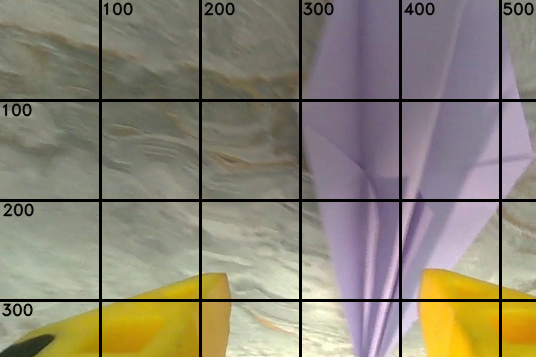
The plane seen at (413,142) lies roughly 9.7 cm from the fingertips.
